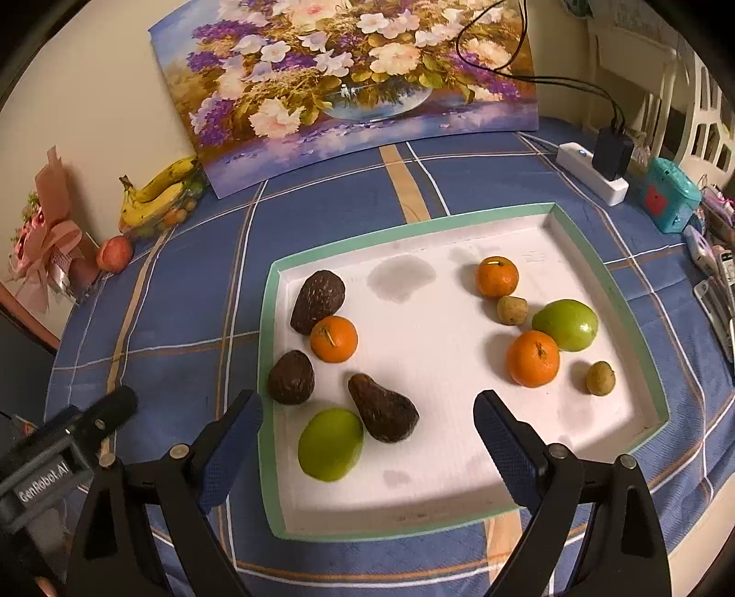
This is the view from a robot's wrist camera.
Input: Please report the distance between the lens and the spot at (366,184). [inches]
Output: 13.1 in.
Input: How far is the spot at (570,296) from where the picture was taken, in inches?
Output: 7.9 in.
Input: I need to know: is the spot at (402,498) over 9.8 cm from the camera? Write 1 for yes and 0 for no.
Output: 1
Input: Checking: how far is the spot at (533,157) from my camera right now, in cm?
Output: 31.7 cm.
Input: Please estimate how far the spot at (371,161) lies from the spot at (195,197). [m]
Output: 0.342 m.
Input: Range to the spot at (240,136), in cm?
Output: 35.5 cm.
